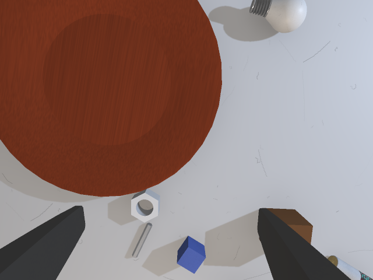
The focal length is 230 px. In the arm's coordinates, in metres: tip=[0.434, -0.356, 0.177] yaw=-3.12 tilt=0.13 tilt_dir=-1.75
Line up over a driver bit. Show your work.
Driver bit: pixel (141, 240)
Where the gripper would land: (178, 165)
Offset right in the image ≈ -0.037 m
Offset up in the image ≈ -0.080 m
Image right, in the arm's axes = (cos(yaw), sin(yaw)) = (cos(-3.12), sin(-3.12)) = (-1.000, -0.022)
Image up, in the arm's axes = (-sin(yaw), cos(yaw)) = (0.022, -1.000)
Move = offset right × image right + offset up × image up = -0.037 × (-1.000, -0.022) + (-0.080) × (0.022, -1.000) = (0.035, 0.081) m
Goal = tip + move = (0.434, -0.356) + (0.035, 0.081) = (0.469, -0.275) m
Length of the move = √(0.035² + 0.081²) = 0.088 m
Lined up to begin with (within 0.02 m)? 0.088 ≥ 0.02, so no
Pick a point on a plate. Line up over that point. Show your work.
Plate: pixel (107, 90)
Where the gripper would land: (178, 165)
Offset right in the image ≈ -0.068 m
Offset up in the image ≈ 0.066 m
Image right, in the arm's axes = (cos(yaw), sin(yaw)) = (cos(-3.12), sin(-3.12)) = (-1.000, -0.022)
Image up, in the arm's axes = (-sin(yaw), cos(yaw)) = (0.022, -1.000)
Move = offset right × image right + offset up × image up = -0.068 × (-1.000, -0.022) + 0.066 × (0.022, -1.000) = (0.069, -0.065) m
Goal = tip + move = (0.434, -0.356) + (0.069, -0.065) = (0.503, -0.421) m
Length of the move = √(0.069² + (-0.065)²) = 0.095 m
Lined up to begin with (within 0.02 m)? 0.095 ≥ 0.02, so no
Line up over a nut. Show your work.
Nut: pixel (142, 211)
Where the gripper would land: (178, 165)
Offset right in the image ≈ -0.036 m
Offset up in the image ≈ -0.050 m
Image right, in the arm's axes = (cos(yaw), sin(yaw)) = (cos(-3.12), sin(-3.12)) = (-1.000, -0.022)
Image up, in the arm's axes = (-sin(yaw), cos(yaw)) = (0.022, -1.000)
Move = offset right × image right + offset up × image up = -0.036 × (-1.000, -0.022) + (-0.050) × (0.022, -1.000) = (0.035, 0.051) m
Goal = tip + move = (0.434, -0.356) + (0.035, 0.051) = (0.469, -0.305) m
Length of the move = √(0.035² + 0.051²) = 0.062 m
Lined up to begin with (within 0.02 m)? 0.062 ≥ 0.02, so no
